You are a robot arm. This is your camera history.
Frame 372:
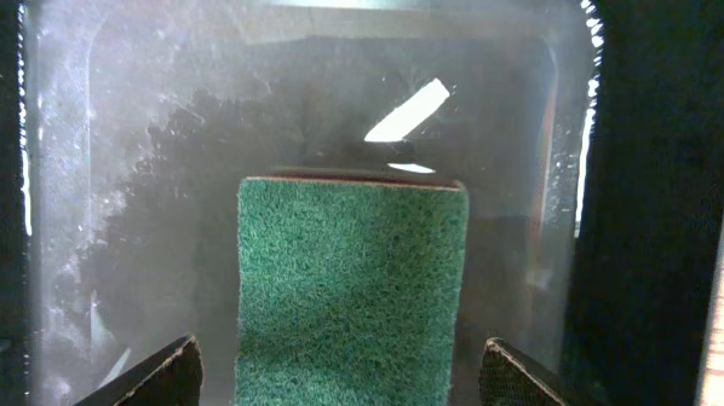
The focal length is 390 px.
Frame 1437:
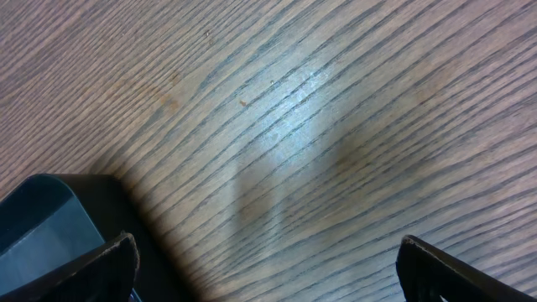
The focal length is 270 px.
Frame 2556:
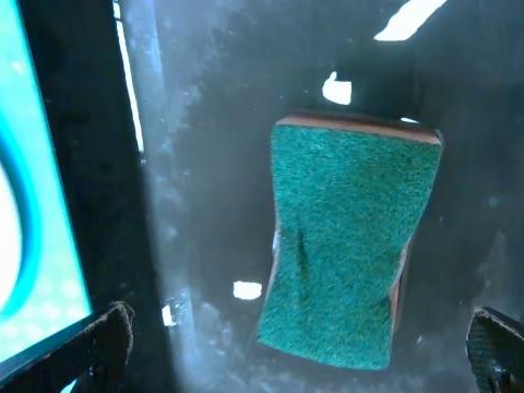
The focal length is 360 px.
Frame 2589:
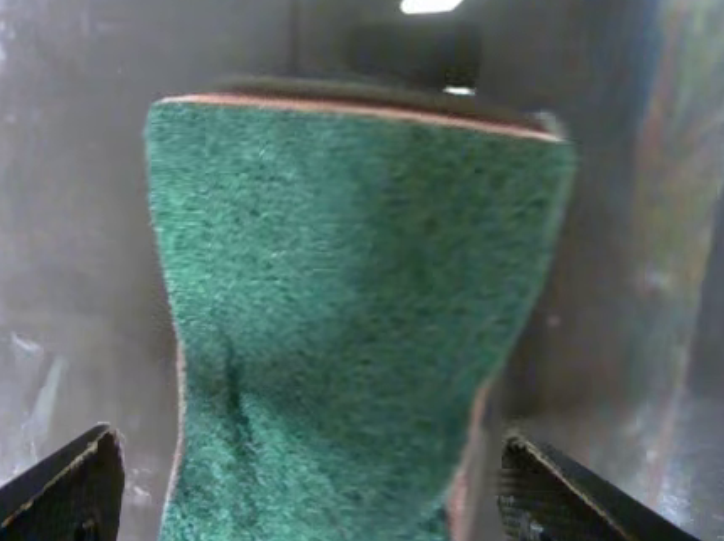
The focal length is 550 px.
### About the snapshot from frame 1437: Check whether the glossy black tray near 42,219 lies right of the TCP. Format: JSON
{"answer": false}

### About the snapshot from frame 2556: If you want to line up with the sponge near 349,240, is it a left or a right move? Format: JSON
{"answer": "right"}

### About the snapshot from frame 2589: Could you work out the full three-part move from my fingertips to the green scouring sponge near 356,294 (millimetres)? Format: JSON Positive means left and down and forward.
{"left_mm": -7, "down_mm": -35, "forward_mm": -6}

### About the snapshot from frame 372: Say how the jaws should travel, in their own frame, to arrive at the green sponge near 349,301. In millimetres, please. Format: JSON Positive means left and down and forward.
{"left_mm": -3, "down_mm": -14, "forward_mm": 4}

